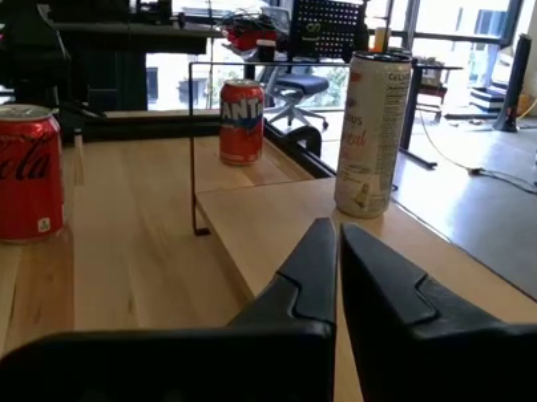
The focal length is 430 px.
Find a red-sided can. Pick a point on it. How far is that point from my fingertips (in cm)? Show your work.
Where the fingertips would meet: pixel (346, 238), depth ≈ 10.9 cm
Red-sided can: pixel (19, 128), depth ≈ 37.2 cm
Forward = object depth − fingertip depth = 37.2 − 10.9 = 26.3 cm
Right of the fingertips ≈ -26.0 cm
Down from the fingertips ≈ -5.1 cm
Distance = √(forward² + right² + down²) = √(26.3² + (-26.0)² + (-5.1)²) = 37.3 cm
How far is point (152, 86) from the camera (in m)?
3.398
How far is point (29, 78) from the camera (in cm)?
61.8
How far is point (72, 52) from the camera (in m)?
1.014
